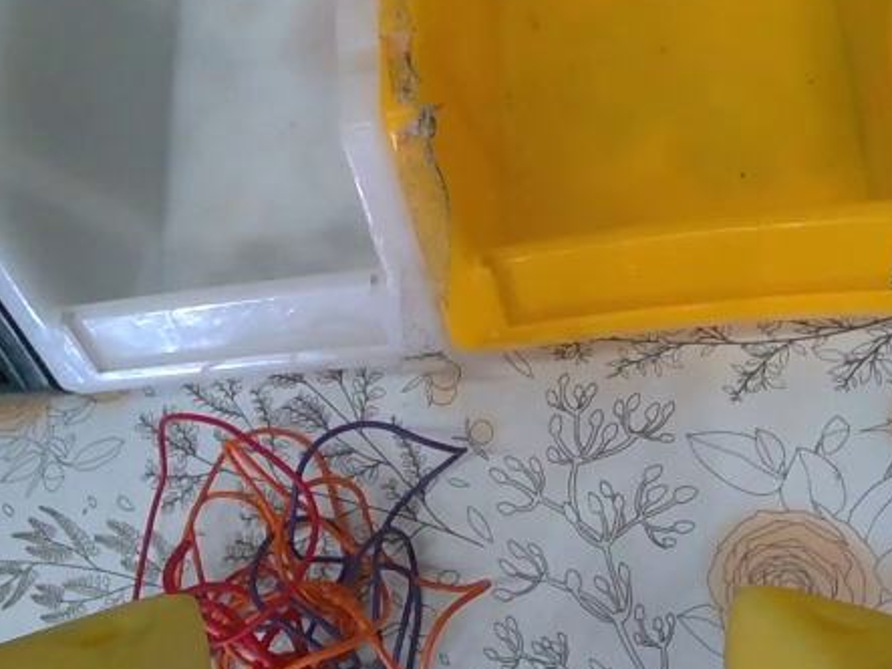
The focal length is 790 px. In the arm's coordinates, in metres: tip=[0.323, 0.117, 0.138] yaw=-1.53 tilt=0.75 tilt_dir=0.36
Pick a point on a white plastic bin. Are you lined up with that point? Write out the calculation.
White plastic bin: pixel (158, 121)
Where the gripper would land if lowered vertically: (598, 579)
Error right in the image ≈ -0.144 m
Error up in the image ≈ 0.156 m
Image right, in the arm's axes = (cos(yaw), sin(yaw)) = (cos(-1.53), sin(-1.53)) = (0.041, -0.999)
Image up, in the arm's axes = (-sin(yaw), cos(yaw)) = (0.999, 0.041)
Move = error right × image right + error up × image up = -0.144 × (0.041, -0.999) + 0.156 × (0.999, 0.041) = (0.150, 0.150) m
Goal = tip + move = (0.323, 0.117) + (0.150, 0.150) = (0.473, 0.267) m
Length of the move = √(0.150² + 0.150²) = 0.212 m
Lined up (within 0.02 m)? 0.212 ≥ 0.02, so no
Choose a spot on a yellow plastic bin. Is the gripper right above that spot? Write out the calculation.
Yellow plastic bin: pixel (703, 81)
Where the gripper would land if lowered vertically: (598, 579)
Error right in the image ≈ 0.041 m
Error up in the image ≈ 0.137 m
Image right, in the arm's axes = (cos(yaw), sin(yaw)) = (cos(-1.53), sin(-1.53)) = (0.041, -0.999)
Image up, in the arm's axes = (-sin(yaw), cos(yaw)) = (0.999, 0.041)
Move = error right × image right + error up × image up = 0.041 × (0.041, -0.999) + 0.137 × (0.999, 0.041) = (0.139, -0.035) m
Goal = tip + move = (0.323, 0.117) + (0.139, -0.035) = (0.462, 0.082) m
Length of the move = √(0.139² + (-0.035)²) = 0.143 m
Lined up (within 0.02 m)? 0.143 ≥ 0.02, so no
